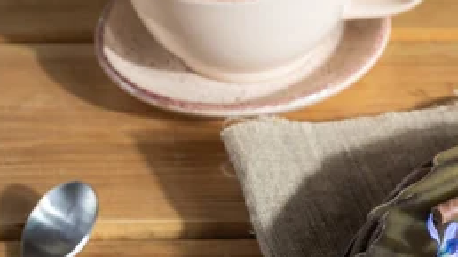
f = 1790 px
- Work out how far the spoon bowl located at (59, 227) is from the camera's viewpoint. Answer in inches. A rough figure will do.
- ~31in
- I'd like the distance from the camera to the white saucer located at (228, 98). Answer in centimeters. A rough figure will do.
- ~83cm
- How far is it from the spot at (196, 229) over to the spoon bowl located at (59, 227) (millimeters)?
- ~59mm
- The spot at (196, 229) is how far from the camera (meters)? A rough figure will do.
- ~0.79m
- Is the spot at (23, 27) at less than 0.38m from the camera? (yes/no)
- no
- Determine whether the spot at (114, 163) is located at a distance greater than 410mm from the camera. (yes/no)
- yes
